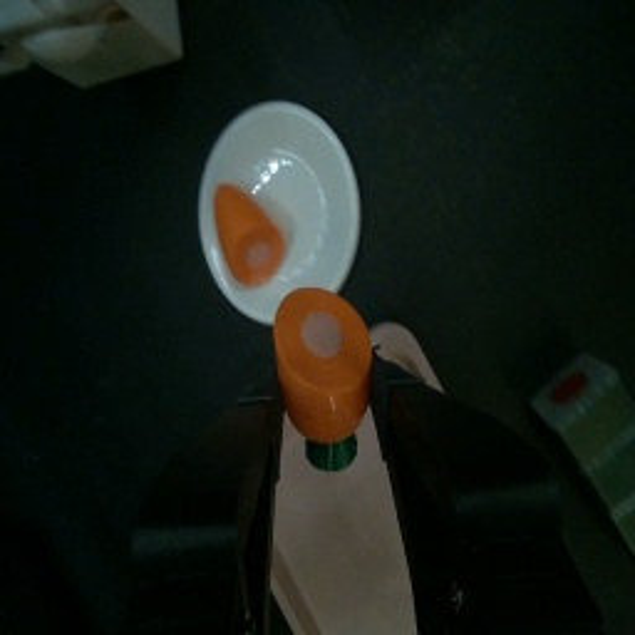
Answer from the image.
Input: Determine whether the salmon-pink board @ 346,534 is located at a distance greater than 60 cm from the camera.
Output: nope
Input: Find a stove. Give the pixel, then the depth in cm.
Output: stove not found
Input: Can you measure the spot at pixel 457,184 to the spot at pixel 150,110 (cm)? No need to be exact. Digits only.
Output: 22
